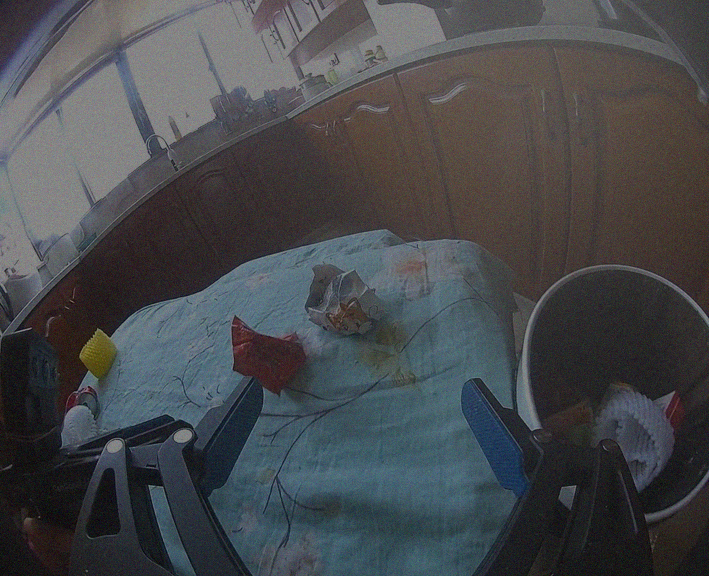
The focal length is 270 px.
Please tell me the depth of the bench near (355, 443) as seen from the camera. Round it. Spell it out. sixteen centimetres
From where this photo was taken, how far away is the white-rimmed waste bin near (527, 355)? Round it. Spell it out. fourteen centimetres
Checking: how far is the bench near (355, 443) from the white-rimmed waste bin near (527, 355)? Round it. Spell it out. twelve centimetres
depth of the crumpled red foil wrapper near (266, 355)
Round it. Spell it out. twenty-one centimetres
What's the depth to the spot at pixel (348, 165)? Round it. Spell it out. one hundred nine centimetres
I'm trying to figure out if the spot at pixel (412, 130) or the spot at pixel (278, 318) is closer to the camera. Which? the spot at pixel (278, 318)
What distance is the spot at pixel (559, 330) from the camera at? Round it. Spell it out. eighteen centimetres
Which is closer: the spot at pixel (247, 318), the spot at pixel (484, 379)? the spot at pixel (484, 379)
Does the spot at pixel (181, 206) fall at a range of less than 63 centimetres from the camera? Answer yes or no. no
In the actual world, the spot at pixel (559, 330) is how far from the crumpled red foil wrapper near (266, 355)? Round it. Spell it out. twenty-four centimetres
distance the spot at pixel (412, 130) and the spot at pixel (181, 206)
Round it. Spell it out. one hundred eighteen centimetres
